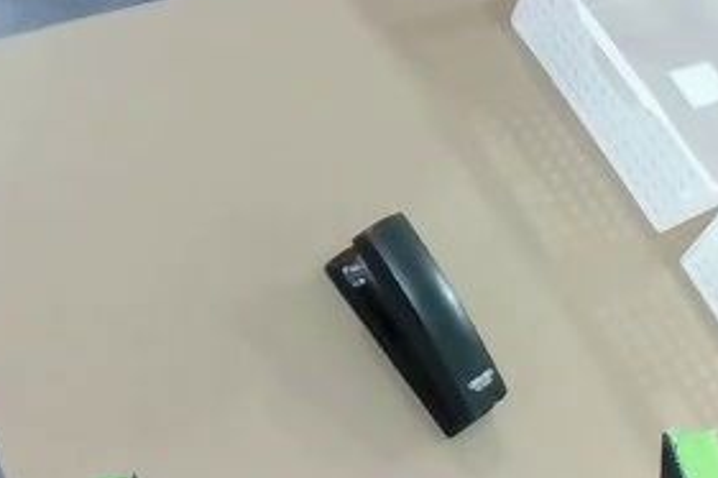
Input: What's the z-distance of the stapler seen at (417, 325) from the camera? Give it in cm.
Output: The stapler seen at (417, 325) is at a depth of 46.6 cm.
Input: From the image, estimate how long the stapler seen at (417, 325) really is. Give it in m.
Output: Tip to tip, the stapler seen at (417, 325) measures about 0.112 m.
